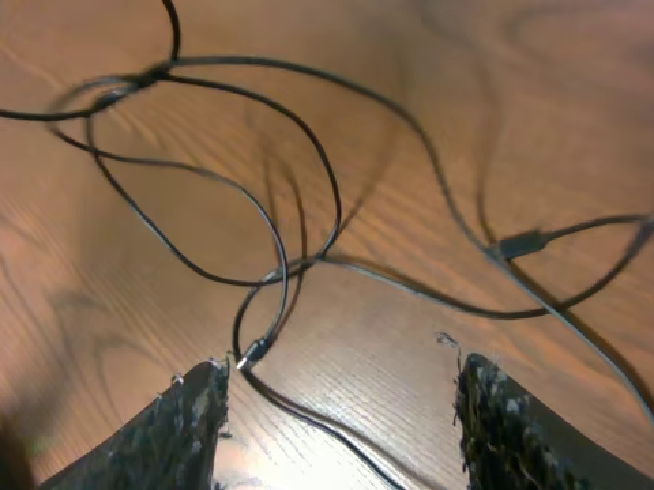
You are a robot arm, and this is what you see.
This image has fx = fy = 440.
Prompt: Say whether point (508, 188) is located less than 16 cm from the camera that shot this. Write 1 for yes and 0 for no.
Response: 0

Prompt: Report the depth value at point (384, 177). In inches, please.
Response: Roughly 15.3 in

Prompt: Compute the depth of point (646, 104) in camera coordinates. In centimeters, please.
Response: Roughly 31.8 cm

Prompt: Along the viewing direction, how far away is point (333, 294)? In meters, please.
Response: Roughly 0.381 m

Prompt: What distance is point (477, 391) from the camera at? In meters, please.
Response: Roughly 0.079 m

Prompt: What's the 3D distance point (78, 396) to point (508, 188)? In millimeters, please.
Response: Roughly 474 mm

